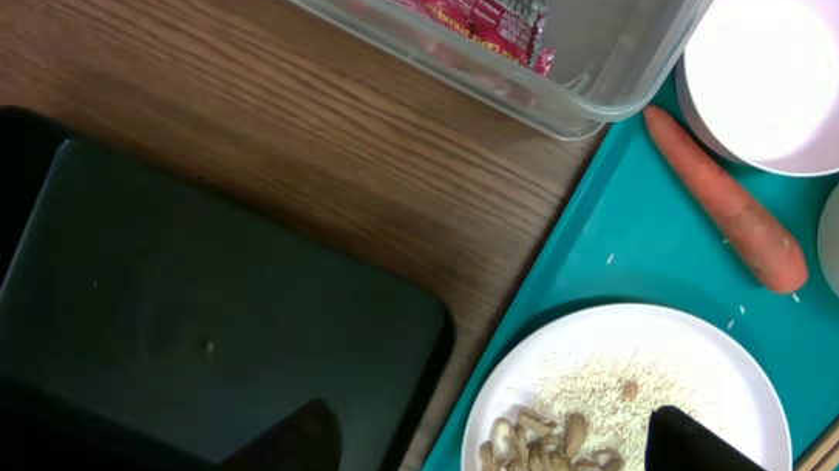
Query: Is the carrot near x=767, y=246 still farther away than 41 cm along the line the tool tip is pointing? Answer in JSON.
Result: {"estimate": false}
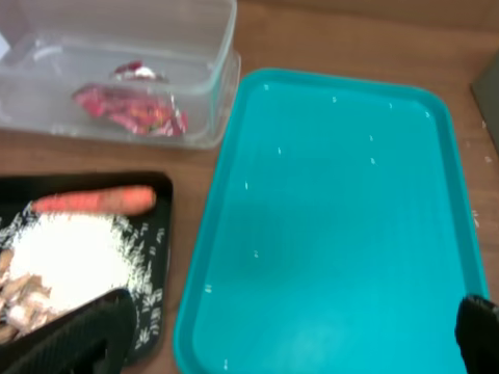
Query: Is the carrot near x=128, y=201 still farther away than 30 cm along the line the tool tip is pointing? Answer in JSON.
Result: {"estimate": false}
